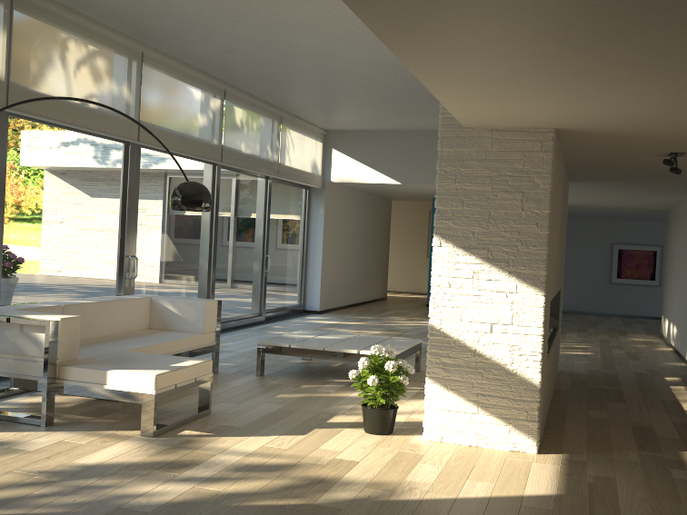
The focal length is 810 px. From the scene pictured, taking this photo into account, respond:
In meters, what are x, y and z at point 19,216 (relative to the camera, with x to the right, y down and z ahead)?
(-2.58, -0.33, 6.36)

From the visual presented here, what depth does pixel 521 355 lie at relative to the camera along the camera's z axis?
4880 mm

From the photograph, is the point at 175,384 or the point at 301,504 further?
the point at 175,384

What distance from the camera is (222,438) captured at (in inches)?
190

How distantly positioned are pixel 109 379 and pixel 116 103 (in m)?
3.49

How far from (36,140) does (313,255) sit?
7231mm

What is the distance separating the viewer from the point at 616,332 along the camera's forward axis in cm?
1286

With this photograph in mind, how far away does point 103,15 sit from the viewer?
6.87 m

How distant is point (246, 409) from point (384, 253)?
1199 cm

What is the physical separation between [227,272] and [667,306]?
6.48 m

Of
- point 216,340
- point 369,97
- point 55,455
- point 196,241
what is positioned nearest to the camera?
point 55,455

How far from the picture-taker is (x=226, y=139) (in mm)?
9762

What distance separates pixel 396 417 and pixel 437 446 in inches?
31.1

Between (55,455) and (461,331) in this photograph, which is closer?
(55,455)

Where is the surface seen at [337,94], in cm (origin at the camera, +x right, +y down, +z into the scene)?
(-7, -203, 1001)

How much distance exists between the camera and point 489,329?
4925mm

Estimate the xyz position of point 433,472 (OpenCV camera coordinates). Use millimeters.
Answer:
(479, 1154, 4336)

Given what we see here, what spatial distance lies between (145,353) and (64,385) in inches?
28.9

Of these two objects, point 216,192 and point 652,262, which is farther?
point 652,262

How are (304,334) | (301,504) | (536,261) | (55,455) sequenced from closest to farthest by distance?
(301,504), (55,455), (536,261), (304,334)

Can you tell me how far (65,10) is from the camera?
6623 millimetres

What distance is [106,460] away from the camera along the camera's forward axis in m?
4.23

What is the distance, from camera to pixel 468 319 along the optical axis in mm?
4962
